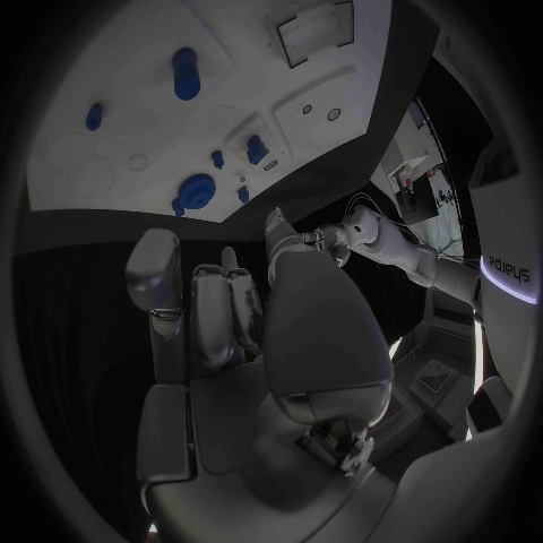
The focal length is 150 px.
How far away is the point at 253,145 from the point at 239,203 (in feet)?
0.571

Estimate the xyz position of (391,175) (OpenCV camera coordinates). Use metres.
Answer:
(1.247, -0.761, 1.109)

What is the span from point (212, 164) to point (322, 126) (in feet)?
0.570

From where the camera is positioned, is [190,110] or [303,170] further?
[303,170]

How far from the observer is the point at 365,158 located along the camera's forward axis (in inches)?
13.02

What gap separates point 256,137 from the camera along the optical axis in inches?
6.60

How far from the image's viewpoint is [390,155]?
101.6 centimetres

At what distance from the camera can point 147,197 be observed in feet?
0.575

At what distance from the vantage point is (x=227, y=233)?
511 millimetres

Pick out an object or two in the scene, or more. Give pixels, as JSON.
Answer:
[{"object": "board", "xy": [137, 114]}]

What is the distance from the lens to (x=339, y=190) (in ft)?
1.695

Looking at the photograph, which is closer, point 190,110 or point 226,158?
point 190,110

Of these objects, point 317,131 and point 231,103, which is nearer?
point 231,103

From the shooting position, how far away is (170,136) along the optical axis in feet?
0.360

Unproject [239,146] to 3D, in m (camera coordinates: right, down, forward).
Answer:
(-0.037, -0.132, 0.175)

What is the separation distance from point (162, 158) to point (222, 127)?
0.078 m

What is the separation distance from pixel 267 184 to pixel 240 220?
0.525ft

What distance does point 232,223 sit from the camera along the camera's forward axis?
44.5cm
